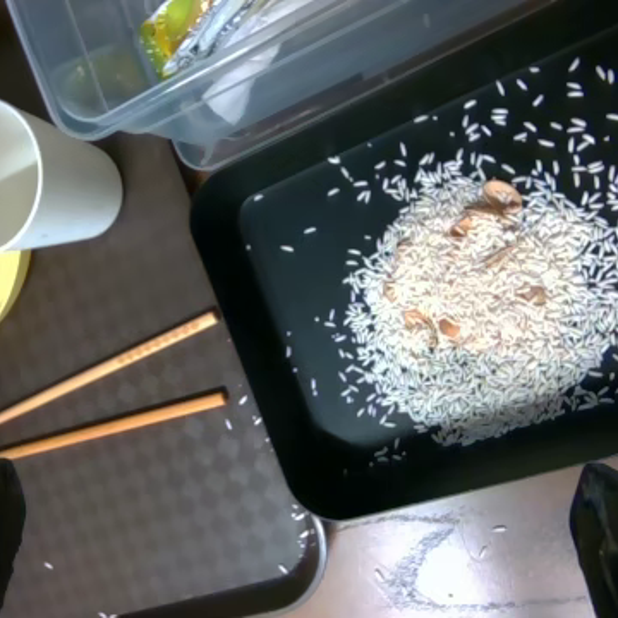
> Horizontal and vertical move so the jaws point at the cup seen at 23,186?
Left by 14.4 cm and up by 0.6 cm
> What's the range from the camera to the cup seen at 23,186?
29.6 cm
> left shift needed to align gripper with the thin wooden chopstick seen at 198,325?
Yes
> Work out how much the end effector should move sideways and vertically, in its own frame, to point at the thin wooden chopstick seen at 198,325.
Left by 5.6 cm and down by 7.6 cm
